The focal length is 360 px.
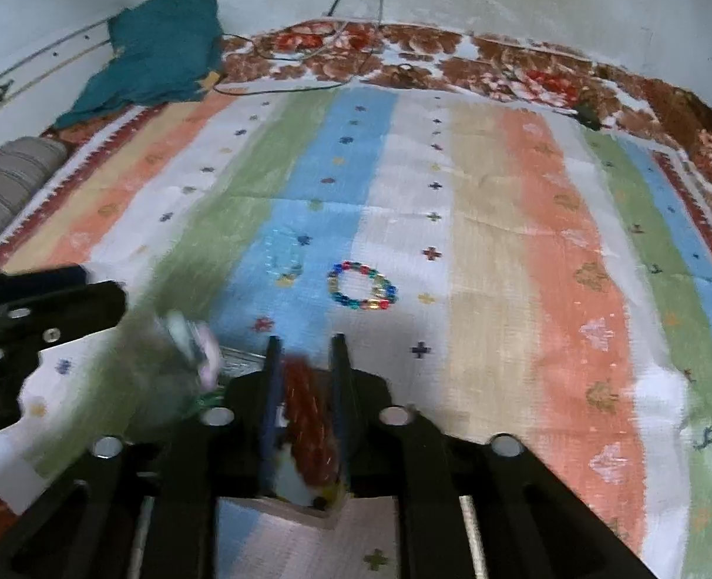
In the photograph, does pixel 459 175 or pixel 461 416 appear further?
pixel 459 175

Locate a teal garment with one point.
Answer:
[154, 49]

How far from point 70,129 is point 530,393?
1.055m

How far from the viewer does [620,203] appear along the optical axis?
17.69 inches

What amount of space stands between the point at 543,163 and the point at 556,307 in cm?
28.9

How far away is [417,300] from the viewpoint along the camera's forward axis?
341mm

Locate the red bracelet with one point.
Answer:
(306,407)

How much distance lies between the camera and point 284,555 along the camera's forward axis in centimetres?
18.9

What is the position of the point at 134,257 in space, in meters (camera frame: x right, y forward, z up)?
(-0.264, 0.375, 0.035)

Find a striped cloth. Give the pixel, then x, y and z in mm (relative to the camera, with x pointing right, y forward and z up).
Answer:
(548,261), at (219, 367, 28)

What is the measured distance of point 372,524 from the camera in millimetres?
211

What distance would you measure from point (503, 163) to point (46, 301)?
559 mm

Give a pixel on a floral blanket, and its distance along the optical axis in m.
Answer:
(489, 73), 0.713 m

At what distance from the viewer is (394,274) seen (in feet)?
1.183

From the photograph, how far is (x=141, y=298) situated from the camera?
0.335 metres

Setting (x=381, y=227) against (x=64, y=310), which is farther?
(x=381, y=227)

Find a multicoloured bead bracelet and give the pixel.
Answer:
(362, 286)

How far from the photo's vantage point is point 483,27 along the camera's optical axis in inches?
30.06

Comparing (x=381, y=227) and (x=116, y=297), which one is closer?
(x=116, y=297)

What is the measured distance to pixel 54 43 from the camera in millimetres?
614

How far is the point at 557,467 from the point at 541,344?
0.117m

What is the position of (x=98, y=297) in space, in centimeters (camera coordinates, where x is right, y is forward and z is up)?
(-9.2, 10.7, -0.4)

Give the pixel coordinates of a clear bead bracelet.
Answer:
(284,254)
